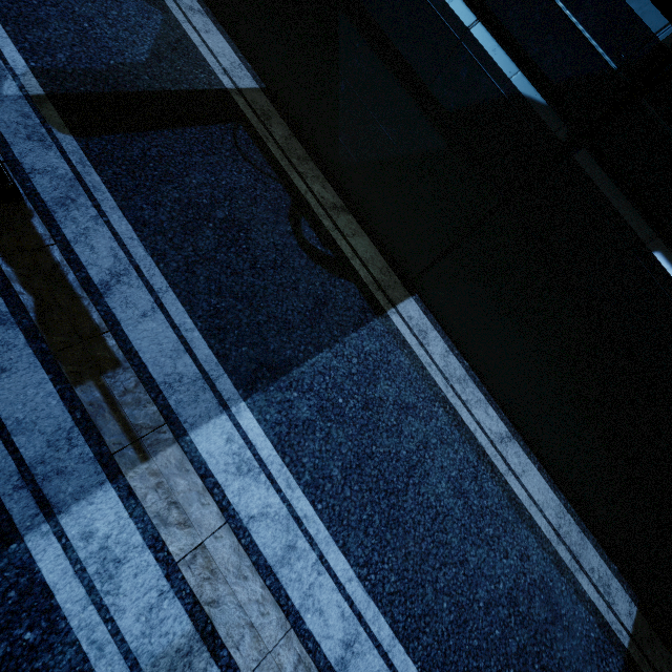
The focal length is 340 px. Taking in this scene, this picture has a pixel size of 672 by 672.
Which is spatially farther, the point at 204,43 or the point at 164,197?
the point at 204,43

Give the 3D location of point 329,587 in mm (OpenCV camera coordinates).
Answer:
(-77, 2830, 3781)

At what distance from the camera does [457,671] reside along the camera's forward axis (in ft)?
13.1

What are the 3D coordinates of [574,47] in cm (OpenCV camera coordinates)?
(228, -275, 321)

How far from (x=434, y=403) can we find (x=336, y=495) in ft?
7.09

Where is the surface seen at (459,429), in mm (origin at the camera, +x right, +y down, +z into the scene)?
(1981, 1509, 5395)

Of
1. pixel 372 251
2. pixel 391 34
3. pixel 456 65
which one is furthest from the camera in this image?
pixel 372 251

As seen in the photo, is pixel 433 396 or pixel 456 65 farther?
pixel 433 396

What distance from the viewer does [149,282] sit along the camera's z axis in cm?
425

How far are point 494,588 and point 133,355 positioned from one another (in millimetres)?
5584

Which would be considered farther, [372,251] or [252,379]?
[372,251]

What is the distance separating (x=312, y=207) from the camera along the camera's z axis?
5.93 metres

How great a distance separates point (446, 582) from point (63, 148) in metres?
7.60

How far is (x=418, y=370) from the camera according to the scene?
5.52 metres

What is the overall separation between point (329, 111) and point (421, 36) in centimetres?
209

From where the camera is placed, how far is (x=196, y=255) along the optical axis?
4656 millimetres

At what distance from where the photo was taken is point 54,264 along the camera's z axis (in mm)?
3861

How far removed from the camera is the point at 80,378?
354cm

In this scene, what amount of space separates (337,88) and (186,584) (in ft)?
23.0

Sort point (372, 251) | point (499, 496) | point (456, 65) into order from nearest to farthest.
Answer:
point (456, 65), point (499, 496), point (372, 251)

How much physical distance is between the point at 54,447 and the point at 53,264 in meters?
2.07

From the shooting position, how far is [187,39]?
625 centimetres

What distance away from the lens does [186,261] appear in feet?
15.0
